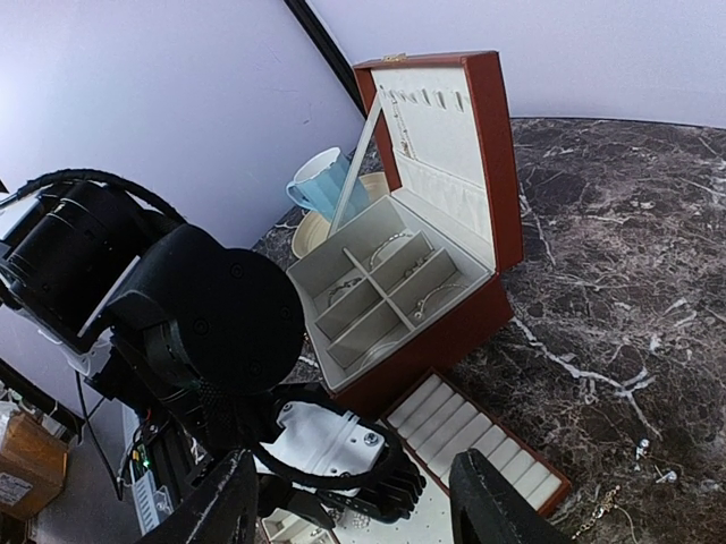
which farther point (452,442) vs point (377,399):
point (377,399)
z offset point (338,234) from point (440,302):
10.0 cm
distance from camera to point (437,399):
29.8 cm
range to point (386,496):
16.4 cm
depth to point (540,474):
21.1 cm
